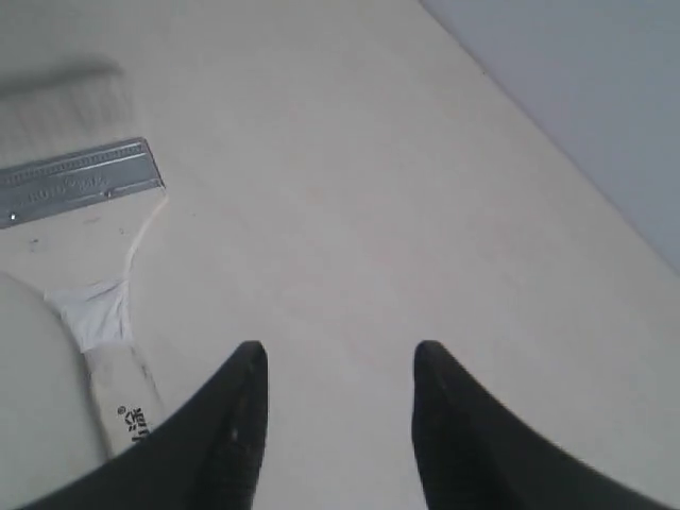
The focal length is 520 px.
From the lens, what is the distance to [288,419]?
25.8 centimetres

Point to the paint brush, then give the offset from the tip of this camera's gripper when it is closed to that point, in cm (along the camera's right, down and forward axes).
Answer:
(79,185), offset (-12.3, -5.6, 12.8)

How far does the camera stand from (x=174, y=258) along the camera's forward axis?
26.2 centimetres

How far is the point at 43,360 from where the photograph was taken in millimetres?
234

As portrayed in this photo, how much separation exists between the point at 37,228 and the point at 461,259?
0.222 meters

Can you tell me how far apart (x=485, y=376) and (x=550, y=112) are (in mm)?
187

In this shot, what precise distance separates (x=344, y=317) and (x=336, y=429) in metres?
0.056

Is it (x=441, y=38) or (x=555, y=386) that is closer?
(x=555, y=386)

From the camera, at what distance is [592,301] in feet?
1.089

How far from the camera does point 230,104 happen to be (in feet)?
0.961

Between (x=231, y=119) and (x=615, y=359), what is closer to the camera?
(x=231, y=119)

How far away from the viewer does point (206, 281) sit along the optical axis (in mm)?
264

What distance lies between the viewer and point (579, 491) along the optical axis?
6.5cm

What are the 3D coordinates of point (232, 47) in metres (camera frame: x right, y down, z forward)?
(-0.061, -0.108, 0.304)

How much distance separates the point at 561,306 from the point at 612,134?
0.119m

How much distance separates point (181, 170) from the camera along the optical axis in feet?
0.902

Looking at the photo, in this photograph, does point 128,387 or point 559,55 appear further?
point 559,55

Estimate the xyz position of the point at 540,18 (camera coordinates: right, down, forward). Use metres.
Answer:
(0.126, -0.134, 0.329)
